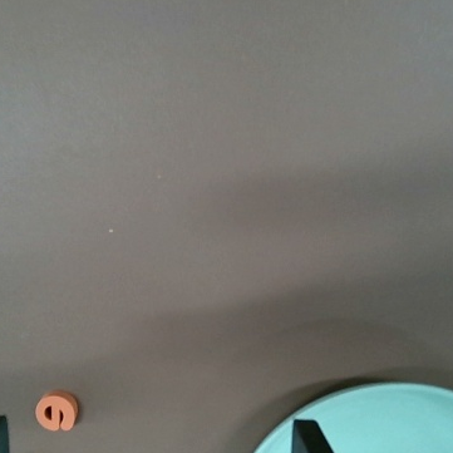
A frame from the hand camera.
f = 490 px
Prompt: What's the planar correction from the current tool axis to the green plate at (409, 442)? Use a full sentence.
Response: To line the gripper up with the green plate at (409, 442) in its own frame, it should move 0.155 meters to the right and 0.077 meters down.

